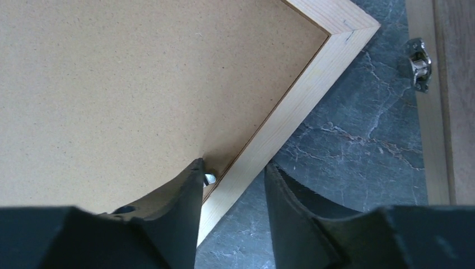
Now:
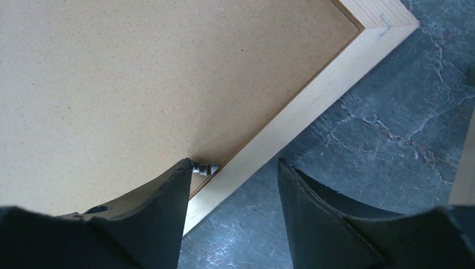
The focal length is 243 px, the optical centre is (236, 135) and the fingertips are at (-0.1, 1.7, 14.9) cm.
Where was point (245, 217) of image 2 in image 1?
[242, 242]
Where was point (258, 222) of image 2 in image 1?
[256, 244]
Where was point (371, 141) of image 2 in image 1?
[335, 146]
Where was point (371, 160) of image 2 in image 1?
[341, 164]
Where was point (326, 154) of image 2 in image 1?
[299, 168]
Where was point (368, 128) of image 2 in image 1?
[328, 135]
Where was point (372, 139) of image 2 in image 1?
[336, 144]
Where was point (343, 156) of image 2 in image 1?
[314, 165]
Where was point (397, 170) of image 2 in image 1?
[369, 168]
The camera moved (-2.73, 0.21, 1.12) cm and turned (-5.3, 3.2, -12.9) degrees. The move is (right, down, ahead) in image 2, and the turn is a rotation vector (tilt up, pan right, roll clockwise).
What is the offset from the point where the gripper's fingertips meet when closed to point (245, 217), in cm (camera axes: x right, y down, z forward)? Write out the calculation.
In image 1: (242, 242)
Lens distortion: small
With the camera's turn undone = (242, 242) rotated by (5.3, -3.2, 12.9) degrees = (208, 214)
Parallax in x = 208 - 245 = -37 px
Pixels from centre = 208 - 236 = -28 px
Depth = (focal length * move right - pixels from centre * move ahead) / parallax = (243 * (-2.73) - (-28) * 1.12) / (-37) = (-663.39 - (-31.36)) / (-37) = -632.03 / (-37) = 17.1 cm
Right of the camera = (x - centre x) * depth / focal length = (245 - 236) * 17.1 / 243 = 0.6 cm
Down from the camera = (y - centre y) * depth / focal length = (217 - 135) * 17.1 / 243 = 5.8 cm
Offset = (right, down, depth) - fingertips = (0.6, 5.8, 17.1) - (-0.1, 1.7, 14.9) = (0.7, 4.1, 2.2) cm
Between the fingers? no
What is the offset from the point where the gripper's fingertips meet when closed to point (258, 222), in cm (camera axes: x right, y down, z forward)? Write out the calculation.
In image 1: (256, 244)
Lens distortion: small
With the camera's turn undone = (256, 244) rotated by (5.3, -3.2, 12.9) degrees = (221, 218)
Parallax in x = 221 - 258 = -37 px
Pixels from centre = 221 - 236 = -15 px
Depth = (focal length * move right - pixels from centre * move ahead) / parallax = (243 * (-2.73) - (-15) * 1.12) / (-37) = (-663.39 - (-16.8)) / (-37) = -646.59 / (-37) = 17.5 cm
Right of the camera = (x - centre x) * depth / focal length = (258 - 236) * 17.5 / 243 = 1.6 cm
Down from the camera = (y - centre y) * depth / focal length = (222 - 135) * 17.5 / 243 = 6.3 cm
Offset = (right, down, depth) - fingertips = (1.6, 6.3, 17.5) - (-0.1, 1.7, 14.9) = (1.7, 4.6, 2.6) cm
Between the fingers? no
